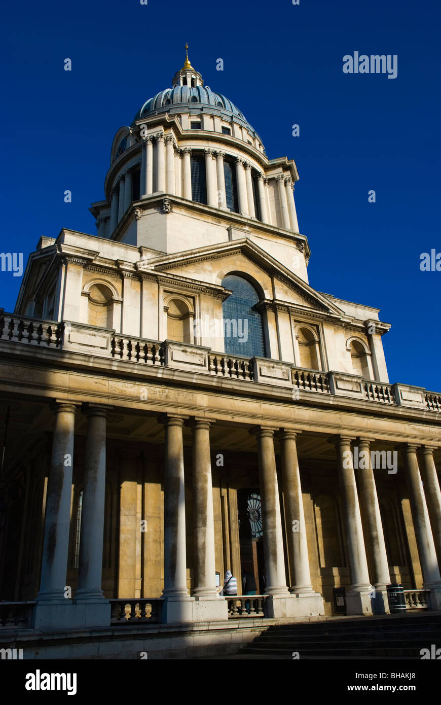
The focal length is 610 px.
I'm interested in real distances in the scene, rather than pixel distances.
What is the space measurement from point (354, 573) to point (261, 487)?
14.5 ft

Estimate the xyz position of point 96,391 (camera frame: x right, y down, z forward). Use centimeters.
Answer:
(-371, 116, 1817)

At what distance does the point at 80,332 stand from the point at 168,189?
1536 centimetres

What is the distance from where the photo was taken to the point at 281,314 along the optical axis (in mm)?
28062

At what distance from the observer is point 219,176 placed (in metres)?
34.8

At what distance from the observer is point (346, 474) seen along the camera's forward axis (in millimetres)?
22078

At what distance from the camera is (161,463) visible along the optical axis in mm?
22688

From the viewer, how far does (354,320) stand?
100ft

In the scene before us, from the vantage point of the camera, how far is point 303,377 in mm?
22938

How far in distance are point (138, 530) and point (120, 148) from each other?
27131 mm

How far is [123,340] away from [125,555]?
24.1ft

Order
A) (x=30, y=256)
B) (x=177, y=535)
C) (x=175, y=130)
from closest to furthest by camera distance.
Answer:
(x=177, y=535) < (x=30, y=256) < (x=175, y=130)

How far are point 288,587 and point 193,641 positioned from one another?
7303 millimetres

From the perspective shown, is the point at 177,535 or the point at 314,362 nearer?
the point at 177,535

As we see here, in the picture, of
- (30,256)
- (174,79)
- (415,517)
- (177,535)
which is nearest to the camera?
(177,535)

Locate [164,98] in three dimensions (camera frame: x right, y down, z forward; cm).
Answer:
(-388, -1761, 4219)

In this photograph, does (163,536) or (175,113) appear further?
(175,113)

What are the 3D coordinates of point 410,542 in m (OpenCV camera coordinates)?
(8.65, 8.65, 27.67)

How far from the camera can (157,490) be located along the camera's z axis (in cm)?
2223

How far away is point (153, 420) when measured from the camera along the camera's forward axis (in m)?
20.4

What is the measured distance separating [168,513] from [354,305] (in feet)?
57.4

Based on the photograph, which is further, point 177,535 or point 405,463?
point 405,463

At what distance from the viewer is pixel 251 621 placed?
17453mm
